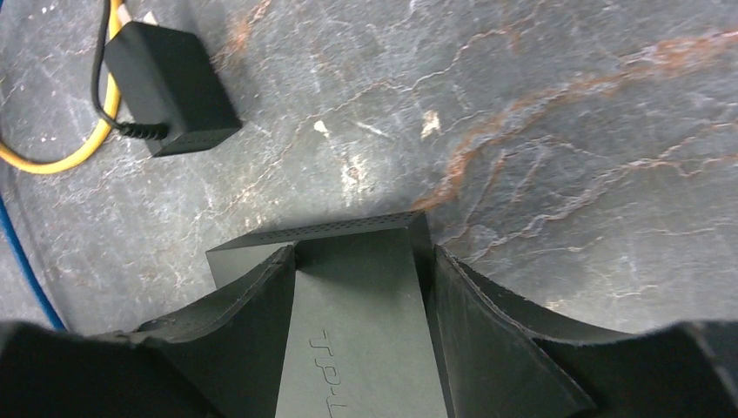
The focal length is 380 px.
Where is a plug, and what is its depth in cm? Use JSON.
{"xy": [157, 60], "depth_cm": 14.9}
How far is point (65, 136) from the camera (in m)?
0.23
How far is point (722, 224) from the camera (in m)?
0.12
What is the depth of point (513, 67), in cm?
12.9
